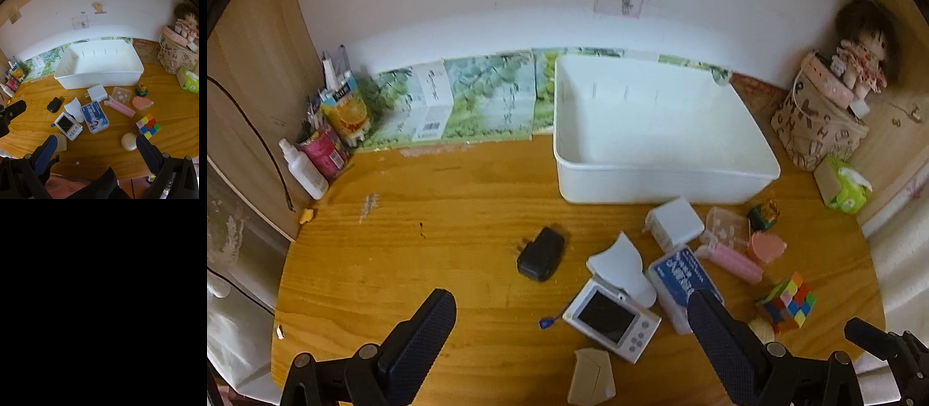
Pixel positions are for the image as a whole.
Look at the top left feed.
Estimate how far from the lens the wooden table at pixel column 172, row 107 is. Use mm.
Its depth is about 290 mm.
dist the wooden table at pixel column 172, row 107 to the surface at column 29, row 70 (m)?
Estimated: 0.860 m.
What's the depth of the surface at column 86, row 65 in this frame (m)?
About 0.445 m from the camera.
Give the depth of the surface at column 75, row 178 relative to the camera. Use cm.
Roughly 20.8 cm from the viewpoint.
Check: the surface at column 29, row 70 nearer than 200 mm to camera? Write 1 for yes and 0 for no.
0
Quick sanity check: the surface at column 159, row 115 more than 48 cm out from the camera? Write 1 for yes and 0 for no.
0
